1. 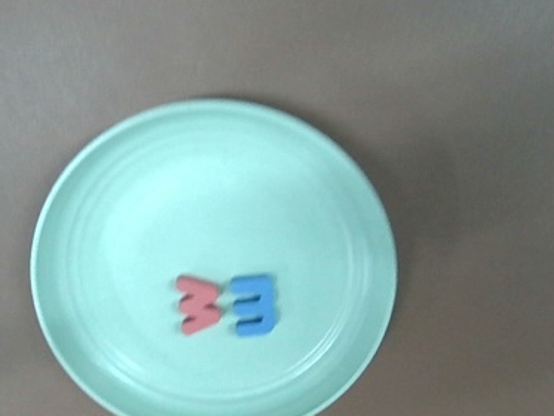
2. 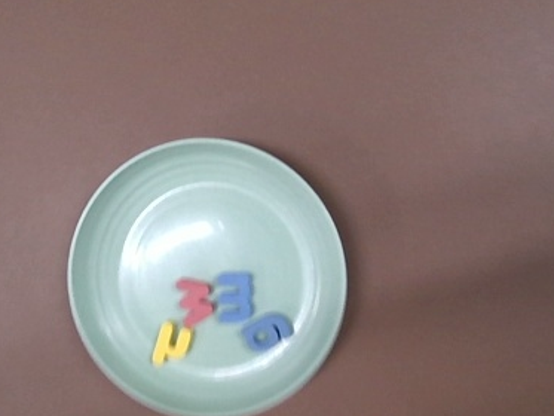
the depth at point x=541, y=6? 41.2 centimeters.
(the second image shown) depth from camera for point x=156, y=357 41.9 centimeters.
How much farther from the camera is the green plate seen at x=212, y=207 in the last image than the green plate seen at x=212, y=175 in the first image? 10.3 centimeters.
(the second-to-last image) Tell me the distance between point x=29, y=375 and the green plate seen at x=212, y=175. 17.5 centimeters.
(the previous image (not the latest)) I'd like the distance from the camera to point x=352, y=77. 31.5 centimeters.
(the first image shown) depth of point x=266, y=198 32.3 centimeters.
